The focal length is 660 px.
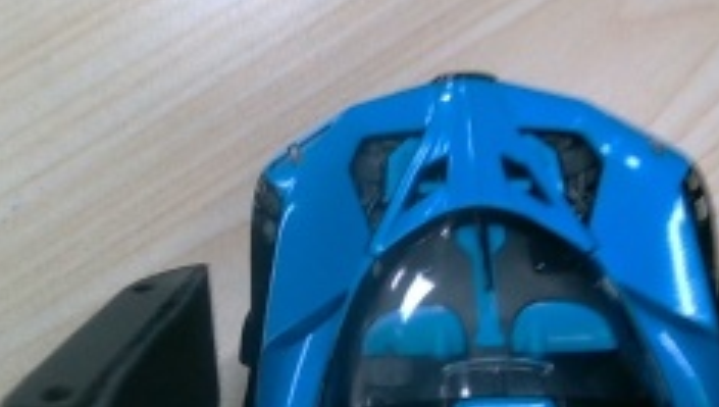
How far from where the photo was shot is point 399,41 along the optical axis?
0.143m

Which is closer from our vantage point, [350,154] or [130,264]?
[350,154]

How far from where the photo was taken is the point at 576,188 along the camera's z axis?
8.2cm

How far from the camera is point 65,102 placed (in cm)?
14.3

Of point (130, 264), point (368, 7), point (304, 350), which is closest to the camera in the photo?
point (304, 350)

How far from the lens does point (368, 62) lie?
14.1 centimetres

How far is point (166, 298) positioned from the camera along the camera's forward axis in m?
0.082

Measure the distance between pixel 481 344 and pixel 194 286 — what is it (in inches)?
1.50

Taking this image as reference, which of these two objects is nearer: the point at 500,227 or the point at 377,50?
the point at 500,227

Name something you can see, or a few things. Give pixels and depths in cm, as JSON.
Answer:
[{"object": "blue toy car", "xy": [484, 384], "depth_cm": 7.2}]

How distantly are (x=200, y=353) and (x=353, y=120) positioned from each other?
0.036 m

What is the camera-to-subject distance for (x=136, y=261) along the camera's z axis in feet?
0.408

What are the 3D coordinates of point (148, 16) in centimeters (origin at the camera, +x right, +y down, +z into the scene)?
(-4.6, -4.1, 15.2)

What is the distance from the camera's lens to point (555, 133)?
3.35 inches

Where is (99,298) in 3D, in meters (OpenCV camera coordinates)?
(-0.047, 0.017, 0.122)

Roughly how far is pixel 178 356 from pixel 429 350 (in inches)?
1.19

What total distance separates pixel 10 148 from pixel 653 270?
0.405ft

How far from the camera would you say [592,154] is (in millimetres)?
84
